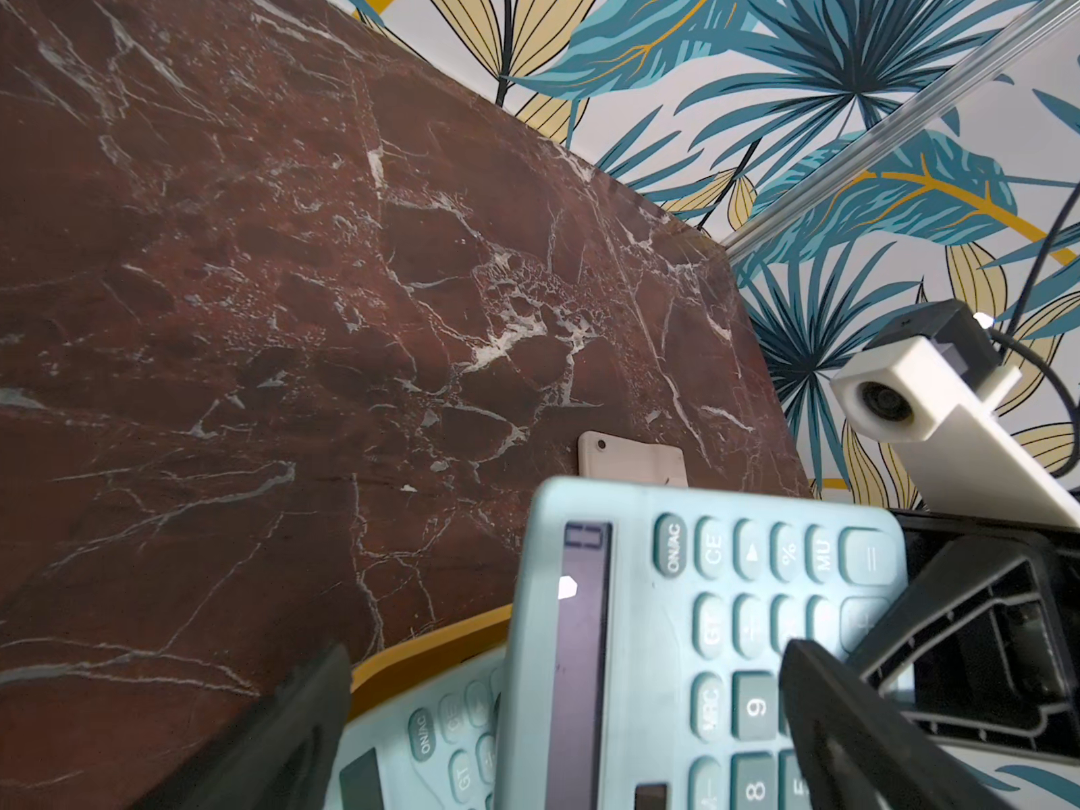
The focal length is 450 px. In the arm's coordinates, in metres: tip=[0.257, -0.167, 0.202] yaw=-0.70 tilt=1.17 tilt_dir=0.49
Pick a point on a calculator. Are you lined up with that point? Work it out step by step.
Calculator: pixel (671, 586)
Where the gripper would land if lowered vertically: (299, 686)
Offset right in the picture ≈ 0.046 m
Offset up in the picture ≈ 0.021 m
Picture right, in the arm's axes = (cos(yaw), sin(yaw)) = (cos(-0.70), sin(-0.70)) = (0.765, -0.644)
Picture up, in the arm's axes = (-sin(yaw), cos(yaw)) = (0.644, 0.765)
Move = offset right × picture right + offset up × picture up = 0.046 × (0.765, -0.644) + 0.021 × (0.644, 0.765) = (0.049, -0.014) m
Goal = tip + move = (0.257, -0.167) + (0.049, -0.014) = (0.306, -0.181) m
Distance to move = √(0.049² + (-0.014)²) = 0.051 m
Lined up (within 0.02 m)? 0.051 ≥ 0.02, so no
